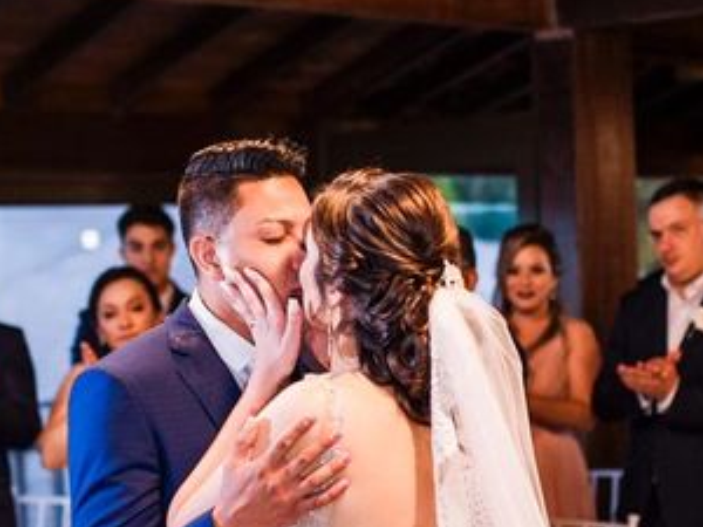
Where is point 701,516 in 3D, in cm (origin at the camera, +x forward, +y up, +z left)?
(468, -77, -107)

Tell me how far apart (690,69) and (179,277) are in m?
2.92

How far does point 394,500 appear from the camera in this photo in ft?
7.66

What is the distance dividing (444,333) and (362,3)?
386 centimetres

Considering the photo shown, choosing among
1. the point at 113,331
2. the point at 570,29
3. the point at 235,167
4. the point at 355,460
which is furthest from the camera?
the point at 570,29

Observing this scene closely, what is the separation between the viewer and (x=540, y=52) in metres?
6.76

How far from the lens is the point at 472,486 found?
7.63 feet

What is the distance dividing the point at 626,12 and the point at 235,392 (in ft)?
13.7

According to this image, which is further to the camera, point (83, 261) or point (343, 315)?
point (83, 261)

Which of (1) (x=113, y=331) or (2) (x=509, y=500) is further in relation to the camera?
(1) (x=113, y=331)

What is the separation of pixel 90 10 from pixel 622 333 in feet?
9.79

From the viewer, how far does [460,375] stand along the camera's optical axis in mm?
2323

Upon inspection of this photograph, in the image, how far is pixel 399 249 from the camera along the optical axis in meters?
2.35

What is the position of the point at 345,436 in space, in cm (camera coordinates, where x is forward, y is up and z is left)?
(230, -26, 1)

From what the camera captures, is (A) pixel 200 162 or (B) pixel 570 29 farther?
(B) pixel 570 29

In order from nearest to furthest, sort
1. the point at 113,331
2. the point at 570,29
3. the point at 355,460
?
the point at 355,460, the point at 113,331, the point at 570,29

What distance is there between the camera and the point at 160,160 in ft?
25.4

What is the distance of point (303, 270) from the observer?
246 centimetres

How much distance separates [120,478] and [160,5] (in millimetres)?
4833

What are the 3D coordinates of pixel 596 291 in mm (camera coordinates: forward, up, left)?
(6638, -120, -1045)

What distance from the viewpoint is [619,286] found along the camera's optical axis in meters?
6.70

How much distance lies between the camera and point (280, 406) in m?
2.31

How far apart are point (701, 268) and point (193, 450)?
2671mm
